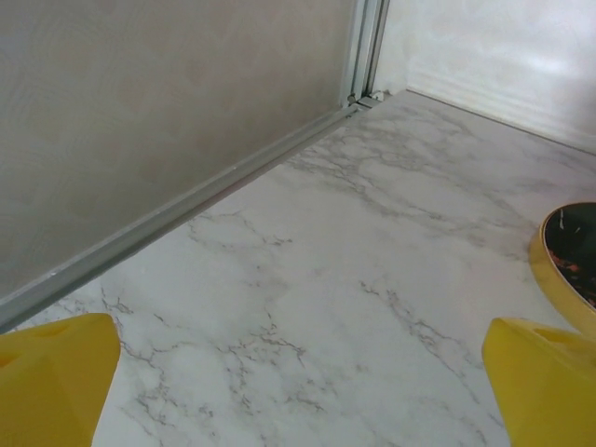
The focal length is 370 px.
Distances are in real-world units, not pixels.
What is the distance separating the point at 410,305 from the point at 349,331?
0.048 m

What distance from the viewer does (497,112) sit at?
45.3 centimetres

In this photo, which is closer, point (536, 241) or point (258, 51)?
point (536, 241)

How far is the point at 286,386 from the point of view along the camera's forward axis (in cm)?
20.3

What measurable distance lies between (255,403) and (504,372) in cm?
14.4

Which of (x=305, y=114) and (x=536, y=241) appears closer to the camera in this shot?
(x=536, y=241)

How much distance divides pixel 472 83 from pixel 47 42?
44.5 centimetres

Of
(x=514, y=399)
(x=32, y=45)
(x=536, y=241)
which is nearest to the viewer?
(x=514, y=399)

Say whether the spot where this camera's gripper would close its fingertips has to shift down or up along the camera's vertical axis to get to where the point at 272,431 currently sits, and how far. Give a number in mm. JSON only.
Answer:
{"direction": "down", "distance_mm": 78}

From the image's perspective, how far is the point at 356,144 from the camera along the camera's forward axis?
1.295ft

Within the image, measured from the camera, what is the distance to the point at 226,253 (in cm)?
27.2

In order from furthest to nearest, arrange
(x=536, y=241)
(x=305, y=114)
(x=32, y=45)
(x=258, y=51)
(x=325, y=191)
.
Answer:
(x=305, y=114)
(x=258, y=51)
(x=325, y=191)
(x=536, y=241)
(x=32, y=45)

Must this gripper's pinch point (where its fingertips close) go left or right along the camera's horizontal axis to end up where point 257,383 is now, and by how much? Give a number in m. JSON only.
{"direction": "left", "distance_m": 0.023}

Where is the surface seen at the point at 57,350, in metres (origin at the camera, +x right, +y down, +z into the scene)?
(-0.049, 0.026, 0.074)

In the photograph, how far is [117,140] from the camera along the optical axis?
0.293 metres

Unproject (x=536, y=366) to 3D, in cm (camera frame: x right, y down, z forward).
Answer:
(5.1, 3.0, 7.6)

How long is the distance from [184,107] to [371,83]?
12.31 inches

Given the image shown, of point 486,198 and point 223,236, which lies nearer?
point 223,236

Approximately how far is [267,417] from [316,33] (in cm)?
40.7

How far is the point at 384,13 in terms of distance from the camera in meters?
0.470

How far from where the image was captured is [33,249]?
0.277 meters

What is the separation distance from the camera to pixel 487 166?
1.233ft

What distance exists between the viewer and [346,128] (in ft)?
1.376

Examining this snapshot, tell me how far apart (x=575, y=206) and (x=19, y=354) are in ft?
1.211

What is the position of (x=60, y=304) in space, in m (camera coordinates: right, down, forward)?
(-0.153, 0.054, 0.233)

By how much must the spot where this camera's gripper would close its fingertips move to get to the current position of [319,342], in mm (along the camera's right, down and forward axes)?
(13, 44, 128)

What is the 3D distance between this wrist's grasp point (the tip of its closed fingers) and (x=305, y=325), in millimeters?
141
